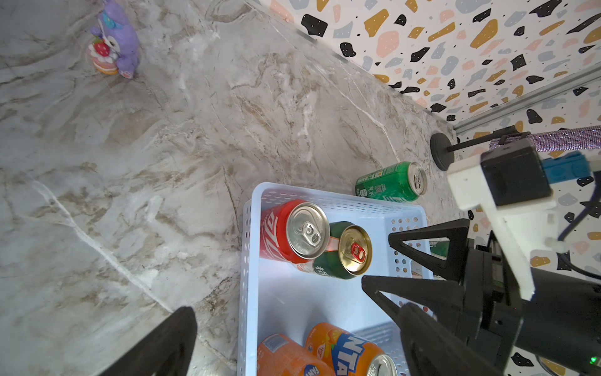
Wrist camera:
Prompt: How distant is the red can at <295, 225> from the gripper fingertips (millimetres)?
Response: 119 mm

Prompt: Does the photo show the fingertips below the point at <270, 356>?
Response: No

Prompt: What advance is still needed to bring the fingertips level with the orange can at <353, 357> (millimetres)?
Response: 75 mm

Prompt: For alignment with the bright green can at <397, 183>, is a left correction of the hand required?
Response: No

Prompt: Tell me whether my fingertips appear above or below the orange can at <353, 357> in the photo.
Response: Above

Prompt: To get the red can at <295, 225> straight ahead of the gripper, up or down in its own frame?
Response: Down

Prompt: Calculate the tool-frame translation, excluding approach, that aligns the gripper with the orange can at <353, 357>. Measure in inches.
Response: Right: 2.6 in, down: 6.9 in

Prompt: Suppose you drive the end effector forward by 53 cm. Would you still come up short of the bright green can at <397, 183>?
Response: No

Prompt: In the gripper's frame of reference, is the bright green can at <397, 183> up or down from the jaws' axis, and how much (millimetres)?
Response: Down: 49 mm

